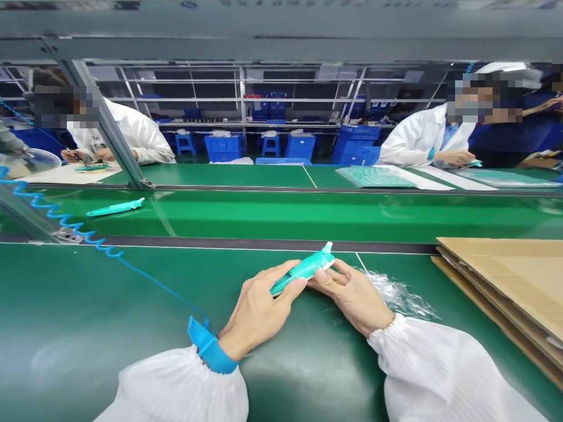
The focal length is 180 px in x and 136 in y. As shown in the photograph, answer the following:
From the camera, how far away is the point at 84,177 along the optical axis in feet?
2.254

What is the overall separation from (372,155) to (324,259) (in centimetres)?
202.1

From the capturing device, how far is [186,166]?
1040 millimetres

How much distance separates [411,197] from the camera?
1.360m

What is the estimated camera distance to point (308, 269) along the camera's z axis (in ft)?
0.933

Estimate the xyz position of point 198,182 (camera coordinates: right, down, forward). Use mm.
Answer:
(-536, -241, 1110)

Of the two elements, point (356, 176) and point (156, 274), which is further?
point (356, 176)

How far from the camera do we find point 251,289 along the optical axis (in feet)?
0.785

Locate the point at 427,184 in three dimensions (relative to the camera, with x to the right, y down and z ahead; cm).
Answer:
(56.3, -13.5, 78.4)

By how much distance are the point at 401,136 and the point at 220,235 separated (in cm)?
152.0

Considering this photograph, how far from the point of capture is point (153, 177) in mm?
1000

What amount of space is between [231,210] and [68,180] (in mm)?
905

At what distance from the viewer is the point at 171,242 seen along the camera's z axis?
0.395 metres

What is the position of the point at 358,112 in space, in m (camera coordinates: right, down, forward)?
(1.488, -2.566, 3.779)

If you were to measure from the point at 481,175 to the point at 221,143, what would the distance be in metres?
2.820

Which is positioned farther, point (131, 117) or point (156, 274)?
point (131, 117)

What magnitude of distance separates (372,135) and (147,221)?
9.942ft

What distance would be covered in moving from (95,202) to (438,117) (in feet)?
6.095

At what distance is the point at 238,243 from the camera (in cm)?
39.0

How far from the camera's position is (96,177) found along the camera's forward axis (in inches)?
27.70
